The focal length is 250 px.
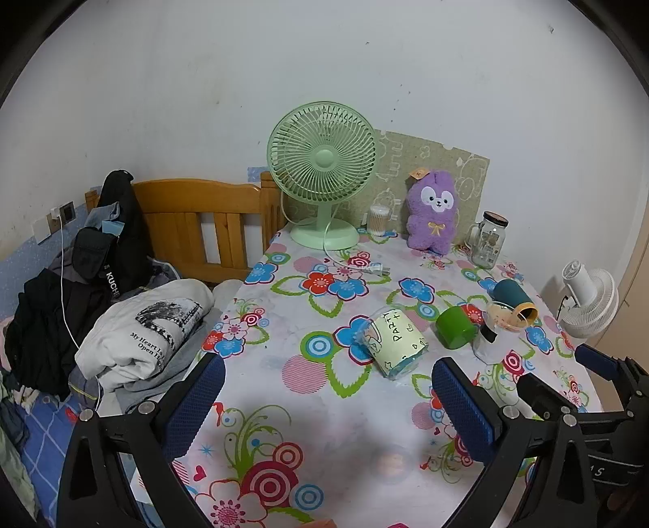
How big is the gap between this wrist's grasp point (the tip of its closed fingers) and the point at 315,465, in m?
0.158

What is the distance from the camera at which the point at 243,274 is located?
0.806 metres

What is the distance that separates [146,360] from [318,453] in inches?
13.25

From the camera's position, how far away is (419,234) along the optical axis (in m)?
0.591

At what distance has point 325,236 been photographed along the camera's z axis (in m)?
0.575

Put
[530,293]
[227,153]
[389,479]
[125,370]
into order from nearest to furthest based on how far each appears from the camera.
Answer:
1. [389,479]
2. [125,370]
3. [530,293]
4. [227,153]

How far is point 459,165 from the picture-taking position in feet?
1.852

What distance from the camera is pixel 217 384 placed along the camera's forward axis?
0.099 metres

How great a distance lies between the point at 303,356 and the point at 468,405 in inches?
10.31

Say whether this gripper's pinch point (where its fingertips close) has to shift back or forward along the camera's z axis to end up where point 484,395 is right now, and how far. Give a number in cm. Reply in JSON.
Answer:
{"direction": "back", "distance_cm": 5.8}

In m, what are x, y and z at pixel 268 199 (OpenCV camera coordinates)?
(-0.158, -0.229, 0.640)

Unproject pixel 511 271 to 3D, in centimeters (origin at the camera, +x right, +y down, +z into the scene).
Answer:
(53.0, -3.3, 57.4)

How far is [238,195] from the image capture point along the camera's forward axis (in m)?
0.645

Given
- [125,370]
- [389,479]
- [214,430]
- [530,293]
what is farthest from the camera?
[530,293]

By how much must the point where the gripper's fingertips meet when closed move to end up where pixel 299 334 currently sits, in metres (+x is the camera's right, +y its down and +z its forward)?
(-0.037, 0.037, 0.217)

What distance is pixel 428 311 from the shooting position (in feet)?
1.334

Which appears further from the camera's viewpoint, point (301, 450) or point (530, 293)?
point (530, 293)

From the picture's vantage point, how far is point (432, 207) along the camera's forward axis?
559 mm

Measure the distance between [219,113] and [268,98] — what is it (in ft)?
0.505

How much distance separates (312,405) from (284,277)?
0.263 meters

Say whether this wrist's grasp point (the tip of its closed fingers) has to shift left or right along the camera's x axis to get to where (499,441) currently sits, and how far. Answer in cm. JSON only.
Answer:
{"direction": "right", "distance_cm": 5.5}

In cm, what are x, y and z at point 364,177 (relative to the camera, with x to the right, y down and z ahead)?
(7.4, -21.1, 46.2)

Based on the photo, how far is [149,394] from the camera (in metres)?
0.354

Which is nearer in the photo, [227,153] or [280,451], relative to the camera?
[280,451]

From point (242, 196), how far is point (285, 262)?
0.288 m

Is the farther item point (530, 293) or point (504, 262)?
point (504, 262)

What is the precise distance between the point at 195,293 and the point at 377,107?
0.676m
